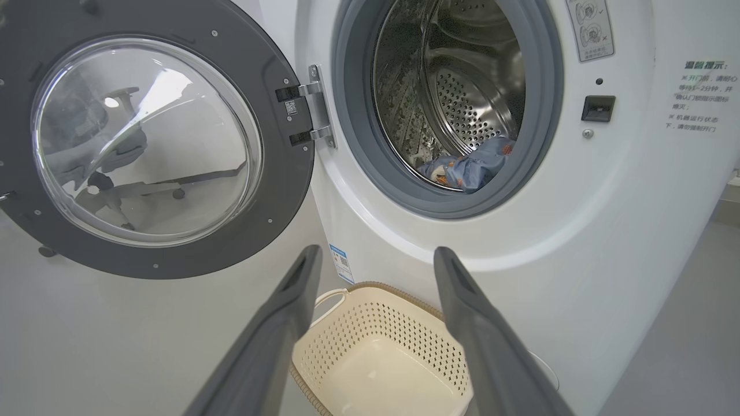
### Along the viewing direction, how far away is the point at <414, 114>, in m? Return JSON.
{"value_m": 0.637}

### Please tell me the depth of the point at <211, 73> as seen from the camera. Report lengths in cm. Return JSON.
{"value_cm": 37.8}

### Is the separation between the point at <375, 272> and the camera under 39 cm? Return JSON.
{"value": false}

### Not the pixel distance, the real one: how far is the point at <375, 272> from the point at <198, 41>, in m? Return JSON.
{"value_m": 0.482}

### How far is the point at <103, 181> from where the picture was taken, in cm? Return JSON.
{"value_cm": 35.7}

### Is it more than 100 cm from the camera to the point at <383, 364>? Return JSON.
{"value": false}

